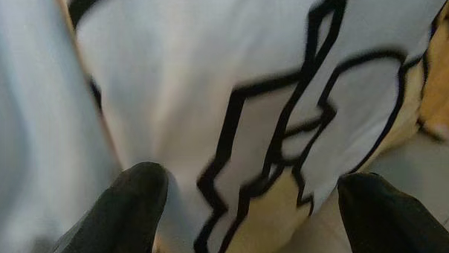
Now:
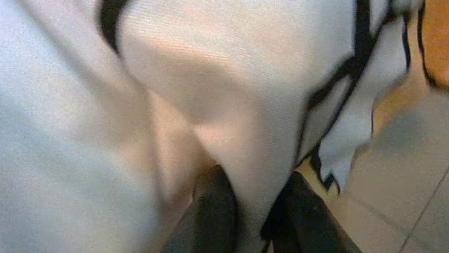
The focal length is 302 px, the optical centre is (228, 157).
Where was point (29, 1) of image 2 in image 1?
out of view
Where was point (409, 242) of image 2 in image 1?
out of view
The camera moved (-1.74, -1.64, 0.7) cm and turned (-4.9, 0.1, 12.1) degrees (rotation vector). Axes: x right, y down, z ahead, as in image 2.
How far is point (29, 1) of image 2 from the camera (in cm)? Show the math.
Match in image 1: out of view, so can't triangulate
Depth by eye ≈ 6.9 cm
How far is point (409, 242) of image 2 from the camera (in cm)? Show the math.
Match in image 1: out of view, so can't triangulate
Depth by eye ≈ 60.6 cm
